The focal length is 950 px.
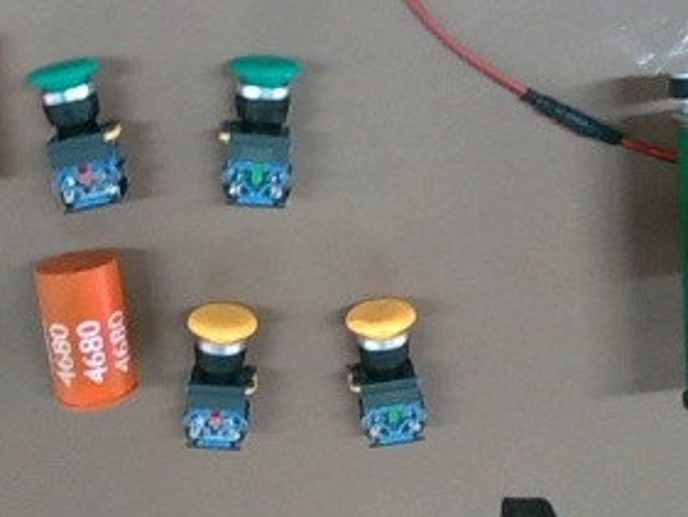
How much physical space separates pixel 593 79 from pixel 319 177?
0.161m

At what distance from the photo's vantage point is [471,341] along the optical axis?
0.570m

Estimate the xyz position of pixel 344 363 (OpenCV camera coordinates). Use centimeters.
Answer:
(-0.1, 6.1, 57.1)

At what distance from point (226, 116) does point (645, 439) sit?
0.318 meters

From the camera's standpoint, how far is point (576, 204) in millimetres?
547

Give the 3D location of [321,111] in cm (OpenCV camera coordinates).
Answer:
(-1.2, -8.2, 52.4)

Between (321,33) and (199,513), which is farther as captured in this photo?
(199,513)

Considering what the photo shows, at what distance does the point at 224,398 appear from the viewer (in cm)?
54.1

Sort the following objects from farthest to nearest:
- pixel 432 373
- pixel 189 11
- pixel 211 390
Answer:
1. pixel 432 373
2. pixel 211 390
3. pixel 189 11

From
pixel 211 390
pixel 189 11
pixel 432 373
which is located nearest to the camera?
pixel 189 11

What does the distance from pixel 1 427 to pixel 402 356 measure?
9.64 inches

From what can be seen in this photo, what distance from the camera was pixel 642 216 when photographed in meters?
0.552

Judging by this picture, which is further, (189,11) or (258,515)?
(258,515)

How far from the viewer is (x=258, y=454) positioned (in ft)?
1.921

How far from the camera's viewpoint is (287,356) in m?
0.568

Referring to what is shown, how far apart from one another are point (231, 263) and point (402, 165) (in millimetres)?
113

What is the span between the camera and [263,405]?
0.577 metres

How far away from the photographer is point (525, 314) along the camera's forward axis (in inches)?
22.31

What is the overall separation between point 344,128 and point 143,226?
0.419 feet

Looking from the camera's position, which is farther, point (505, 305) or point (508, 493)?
point (508, 493)

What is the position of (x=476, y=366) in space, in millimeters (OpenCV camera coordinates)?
(77, 62, 575)

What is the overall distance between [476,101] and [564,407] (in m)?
0.194

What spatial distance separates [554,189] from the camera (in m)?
0.544
